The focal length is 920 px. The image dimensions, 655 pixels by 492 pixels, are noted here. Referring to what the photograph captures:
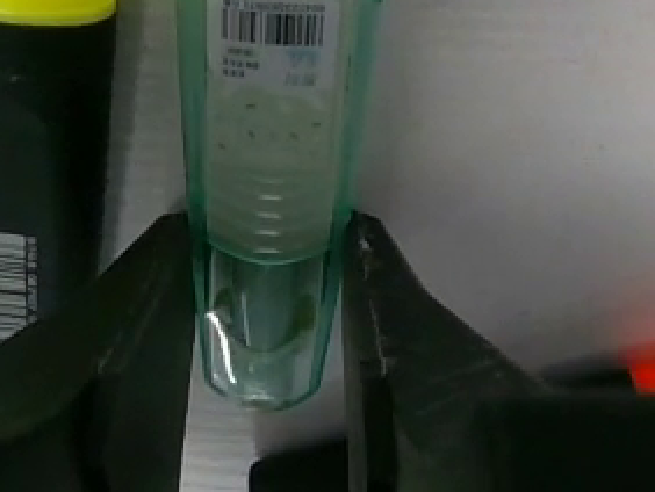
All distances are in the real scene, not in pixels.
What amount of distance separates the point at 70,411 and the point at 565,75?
9.0 cm

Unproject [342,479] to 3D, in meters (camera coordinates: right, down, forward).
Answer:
(0.003, 0.043, 0.179)

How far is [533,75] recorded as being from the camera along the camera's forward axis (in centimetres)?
13.3

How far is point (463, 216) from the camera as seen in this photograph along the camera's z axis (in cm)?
14.9

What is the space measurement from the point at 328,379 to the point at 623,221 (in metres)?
0.059

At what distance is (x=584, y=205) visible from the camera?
148mm

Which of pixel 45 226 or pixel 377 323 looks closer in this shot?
pixel 377 323

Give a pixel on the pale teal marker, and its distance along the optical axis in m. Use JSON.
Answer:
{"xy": [275, 126], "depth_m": 0.124}

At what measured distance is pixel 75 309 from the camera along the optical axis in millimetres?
102

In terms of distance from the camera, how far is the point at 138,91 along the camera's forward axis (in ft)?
0.439

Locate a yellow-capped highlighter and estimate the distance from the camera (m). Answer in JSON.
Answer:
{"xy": [8, 100], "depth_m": 0.117}

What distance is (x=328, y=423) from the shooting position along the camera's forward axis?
0.586 ft

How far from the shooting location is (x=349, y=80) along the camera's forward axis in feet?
0.403

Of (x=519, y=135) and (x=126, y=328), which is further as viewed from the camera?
(x=519, y=135)

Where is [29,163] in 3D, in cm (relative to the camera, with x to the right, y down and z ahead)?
(-4.1, -1.1, 12.4)

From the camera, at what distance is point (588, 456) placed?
34 mm

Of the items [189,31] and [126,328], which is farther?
[189,31]

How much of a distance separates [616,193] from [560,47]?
2.8 cm
